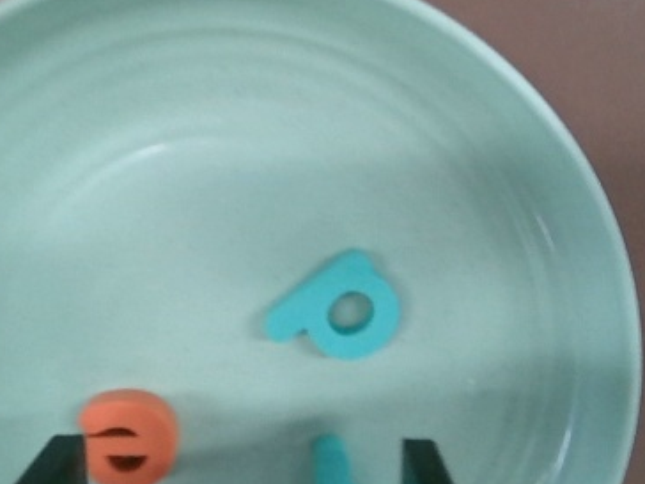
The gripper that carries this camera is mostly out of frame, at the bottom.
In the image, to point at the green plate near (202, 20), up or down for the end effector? Up
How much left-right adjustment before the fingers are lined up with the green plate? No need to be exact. 10 millimeters to the left
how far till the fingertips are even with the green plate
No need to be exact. 10 millimeters
